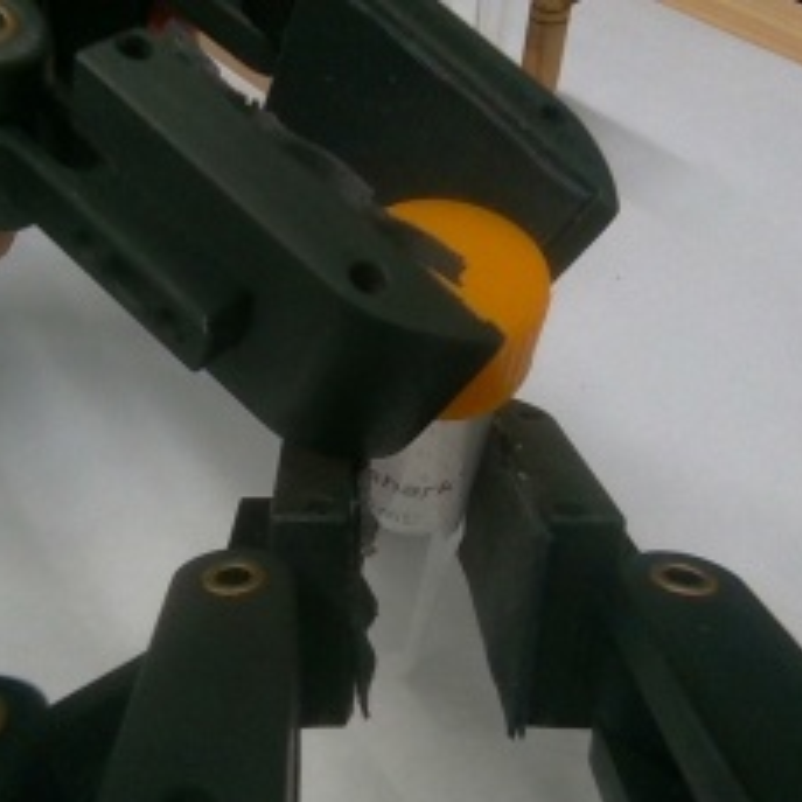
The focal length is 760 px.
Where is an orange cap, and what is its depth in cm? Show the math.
Location: (502, 288)
Edges: (459, 203), (509, 396)
Span in pixels = √((509 − 459)² + (396 − 203)²) = 199 px
True span ≈ 2.2 cm
Distance from the camera = focal length × true span / span in pixels = 760 × 2.2 / 199 = 8.4 cm
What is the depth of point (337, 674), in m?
0.078
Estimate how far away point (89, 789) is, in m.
0.062
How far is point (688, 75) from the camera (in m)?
0.359
